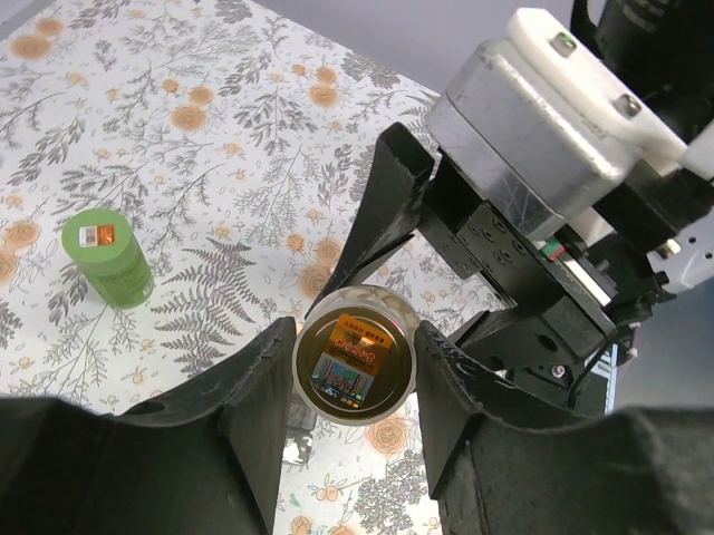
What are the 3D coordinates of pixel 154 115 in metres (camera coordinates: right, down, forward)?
(-0.247, -0.189, 0.522)

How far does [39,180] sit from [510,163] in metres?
0.522

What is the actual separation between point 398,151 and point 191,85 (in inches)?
19.89

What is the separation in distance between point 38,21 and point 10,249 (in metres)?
0.317

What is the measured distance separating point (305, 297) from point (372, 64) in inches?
15.46

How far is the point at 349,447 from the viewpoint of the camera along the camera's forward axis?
0.422 meters

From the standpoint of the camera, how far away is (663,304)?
0.592m

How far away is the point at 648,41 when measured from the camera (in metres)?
0.140

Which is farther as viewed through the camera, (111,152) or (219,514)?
(111,152)

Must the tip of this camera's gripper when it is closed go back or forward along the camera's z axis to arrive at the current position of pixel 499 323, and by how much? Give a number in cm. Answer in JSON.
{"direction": "forward", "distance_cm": 2.2}

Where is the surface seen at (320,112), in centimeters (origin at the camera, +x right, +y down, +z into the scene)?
(-5.1, -21.6, 58.8)

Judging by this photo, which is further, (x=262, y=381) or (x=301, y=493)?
(x=301, y=493)

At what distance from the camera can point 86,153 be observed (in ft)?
1.577

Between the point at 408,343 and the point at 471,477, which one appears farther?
the point at 408,343

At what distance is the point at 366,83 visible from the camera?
24.93 inches

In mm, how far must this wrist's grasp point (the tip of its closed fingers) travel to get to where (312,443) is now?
306

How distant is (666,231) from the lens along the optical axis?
0.090 meters

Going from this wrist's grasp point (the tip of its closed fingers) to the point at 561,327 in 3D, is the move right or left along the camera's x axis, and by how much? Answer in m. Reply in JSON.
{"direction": "right", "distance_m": 0.067}

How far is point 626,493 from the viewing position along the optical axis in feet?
0.120

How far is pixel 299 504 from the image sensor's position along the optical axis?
391mm

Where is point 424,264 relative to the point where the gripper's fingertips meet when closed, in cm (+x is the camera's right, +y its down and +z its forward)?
(8.2, -2.8, 37.9)

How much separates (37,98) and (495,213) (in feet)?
1.869

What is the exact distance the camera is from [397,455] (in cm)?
43.0

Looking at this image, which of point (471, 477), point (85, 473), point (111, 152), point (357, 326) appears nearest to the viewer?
point (85, 473)

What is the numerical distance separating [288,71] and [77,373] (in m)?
0.457

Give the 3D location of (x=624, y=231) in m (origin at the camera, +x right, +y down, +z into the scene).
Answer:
(0.059, -0.009, 0.095)

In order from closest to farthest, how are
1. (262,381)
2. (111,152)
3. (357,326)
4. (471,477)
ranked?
(471,477)
(262,381)
(357,326)
(111,152)
